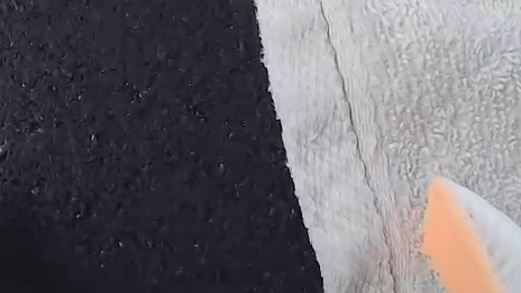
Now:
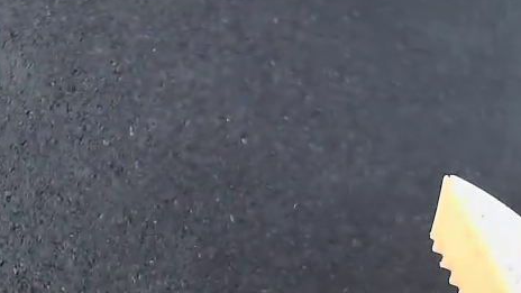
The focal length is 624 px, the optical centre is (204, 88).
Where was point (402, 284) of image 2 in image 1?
out of view
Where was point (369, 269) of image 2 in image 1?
out of view
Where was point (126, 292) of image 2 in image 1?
out of view
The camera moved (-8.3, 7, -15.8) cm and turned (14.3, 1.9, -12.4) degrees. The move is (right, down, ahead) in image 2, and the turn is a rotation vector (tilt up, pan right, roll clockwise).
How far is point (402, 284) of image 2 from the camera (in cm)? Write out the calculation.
Same point in image 1: out of view, so can't triangulate
Estimated depth ≈ 20.6 cm
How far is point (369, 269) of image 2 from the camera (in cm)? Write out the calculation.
Same point in image 1: out of view, so can't triangulate
Estimated depth ≈ 20.8 cm
